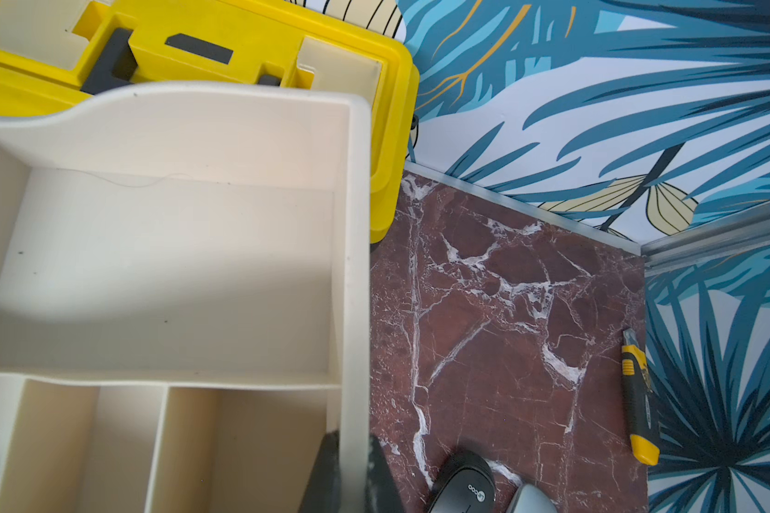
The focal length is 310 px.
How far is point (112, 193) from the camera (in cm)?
15.2
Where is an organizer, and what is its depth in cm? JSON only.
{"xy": [142, 273], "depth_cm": 14.6}
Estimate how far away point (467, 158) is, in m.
0.46
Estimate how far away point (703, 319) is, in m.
0.44
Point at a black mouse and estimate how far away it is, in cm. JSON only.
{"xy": [462, 500], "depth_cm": 33.3}
